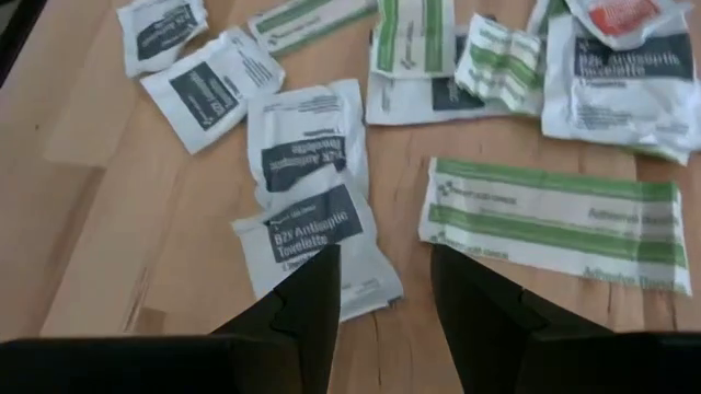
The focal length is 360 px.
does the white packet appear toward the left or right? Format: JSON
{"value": "left"}
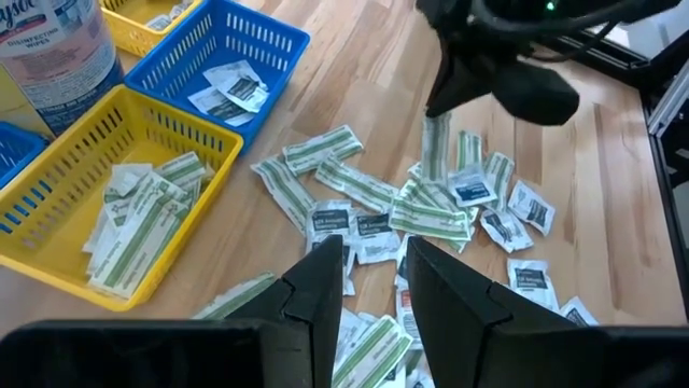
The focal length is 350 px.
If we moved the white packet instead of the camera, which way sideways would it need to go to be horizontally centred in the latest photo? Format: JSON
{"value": "left"}
